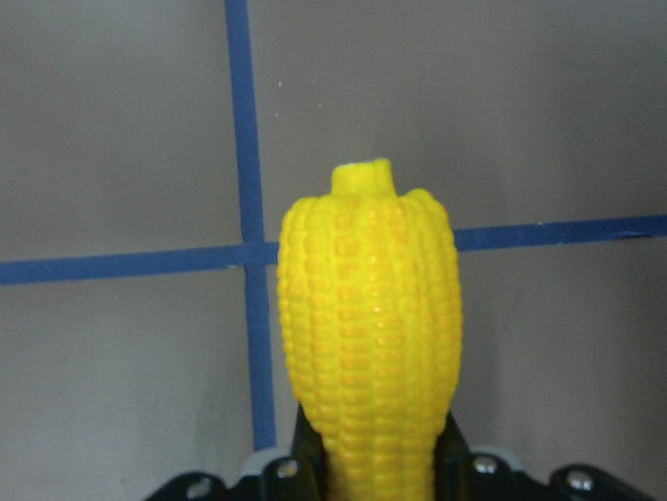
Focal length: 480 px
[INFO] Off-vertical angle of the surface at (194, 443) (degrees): 90 degrees
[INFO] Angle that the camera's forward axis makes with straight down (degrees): 2 degrees
